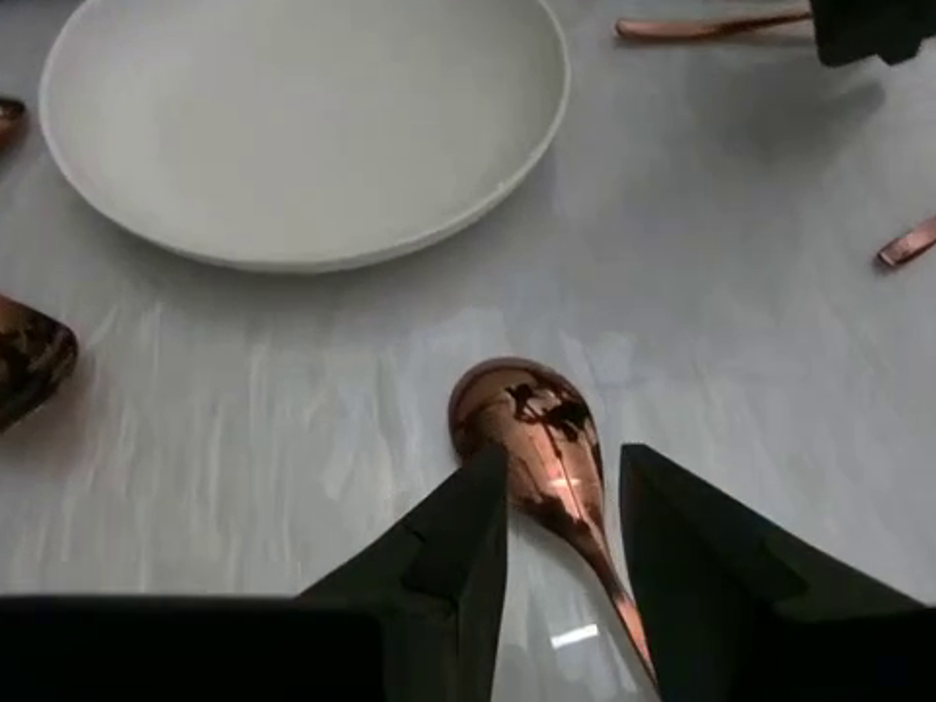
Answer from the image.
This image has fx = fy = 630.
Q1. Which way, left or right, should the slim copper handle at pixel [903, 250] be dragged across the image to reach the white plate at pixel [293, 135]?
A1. left

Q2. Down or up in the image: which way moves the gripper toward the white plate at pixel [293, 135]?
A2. up

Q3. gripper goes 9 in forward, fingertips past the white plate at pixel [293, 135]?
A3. yes

